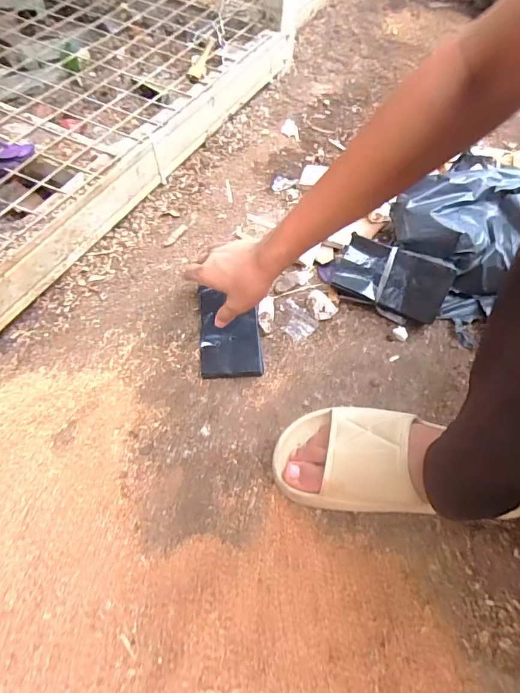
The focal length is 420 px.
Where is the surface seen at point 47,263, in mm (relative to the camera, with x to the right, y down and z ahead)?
(-280, -109, 558)

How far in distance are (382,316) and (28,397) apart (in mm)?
472

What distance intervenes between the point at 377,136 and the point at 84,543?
45.3 centimetres

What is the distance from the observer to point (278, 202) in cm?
73.0

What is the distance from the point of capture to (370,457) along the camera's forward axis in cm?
42.1

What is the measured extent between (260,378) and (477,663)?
35.3 cm

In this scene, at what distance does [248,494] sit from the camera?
0.459 meters

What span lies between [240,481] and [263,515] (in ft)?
0.145

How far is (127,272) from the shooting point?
0.633 meters

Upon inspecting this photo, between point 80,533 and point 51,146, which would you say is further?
point 51,146

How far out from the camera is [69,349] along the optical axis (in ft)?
1.831

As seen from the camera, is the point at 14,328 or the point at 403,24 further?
the point at 403,24

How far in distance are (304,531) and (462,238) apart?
0.425m

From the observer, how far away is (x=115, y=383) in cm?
53.2

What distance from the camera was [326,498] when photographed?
1.415 feet

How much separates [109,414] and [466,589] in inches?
16.51

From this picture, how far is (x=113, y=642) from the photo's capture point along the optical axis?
38.0 cm

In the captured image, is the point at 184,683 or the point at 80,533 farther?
the point at 80,533

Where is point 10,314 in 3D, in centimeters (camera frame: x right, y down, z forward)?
(-31.7, -4.0, 53.9)

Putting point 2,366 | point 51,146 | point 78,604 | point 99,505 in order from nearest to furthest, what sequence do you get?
point 78,604 < point 99,505 < point 2,366 < point 51,146

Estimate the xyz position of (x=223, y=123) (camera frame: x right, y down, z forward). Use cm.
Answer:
(-6.8, -41.8, 79.7)

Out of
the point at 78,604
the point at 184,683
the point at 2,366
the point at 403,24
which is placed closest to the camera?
the point at 184,683

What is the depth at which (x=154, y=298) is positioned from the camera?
2.005 ft
